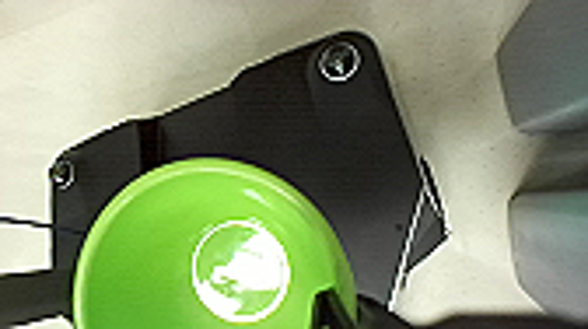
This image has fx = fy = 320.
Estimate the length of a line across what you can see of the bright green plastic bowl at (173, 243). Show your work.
Actual size: about 11.7 cm
Opposite edges: (85, 243), (337, 243)
Size in pixels = 337 - 85 = 252 px
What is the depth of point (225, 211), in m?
0.17
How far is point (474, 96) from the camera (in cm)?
55.9
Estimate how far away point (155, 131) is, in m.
0.59
